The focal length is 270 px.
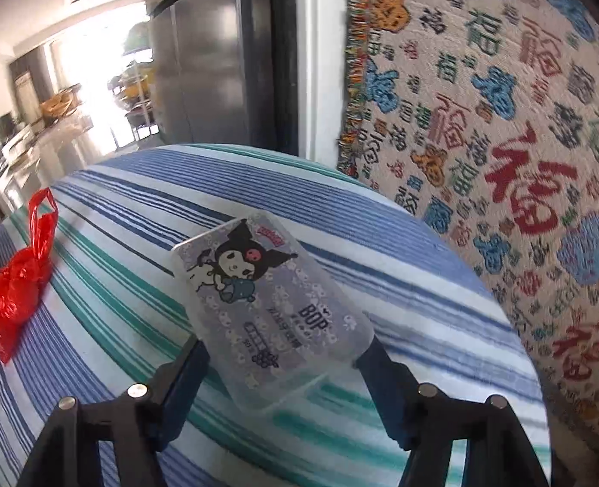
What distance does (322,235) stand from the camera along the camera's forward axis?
17.1 centimetres

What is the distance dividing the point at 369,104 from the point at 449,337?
34.5cm

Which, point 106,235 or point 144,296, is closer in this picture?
point 144,296

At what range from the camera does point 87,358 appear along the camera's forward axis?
0.10m

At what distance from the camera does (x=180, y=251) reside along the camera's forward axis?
0.378 feet

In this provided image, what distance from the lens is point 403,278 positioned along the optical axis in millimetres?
148

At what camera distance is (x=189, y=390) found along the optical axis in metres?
0.08

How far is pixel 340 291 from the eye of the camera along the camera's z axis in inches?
4.15

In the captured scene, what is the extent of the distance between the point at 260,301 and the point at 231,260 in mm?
24

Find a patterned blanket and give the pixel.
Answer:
[502,141]

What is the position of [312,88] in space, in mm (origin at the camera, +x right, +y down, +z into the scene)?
(24, -236, 355)

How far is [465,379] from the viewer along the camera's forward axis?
105 millimetres

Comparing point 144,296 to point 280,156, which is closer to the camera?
point 144,296

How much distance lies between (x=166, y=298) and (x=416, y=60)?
369mm

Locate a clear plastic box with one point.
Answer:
(261, 300)

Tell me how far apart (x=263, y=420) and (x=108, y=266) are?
141 mm

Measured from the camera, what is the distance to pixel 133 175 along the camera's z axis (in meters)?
0.23

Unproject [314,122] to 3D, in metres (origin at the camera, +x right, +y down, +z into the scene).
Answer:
(0.027, -0.197, 0.399)

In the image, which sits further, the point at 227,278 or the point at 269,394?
the point at 227,278
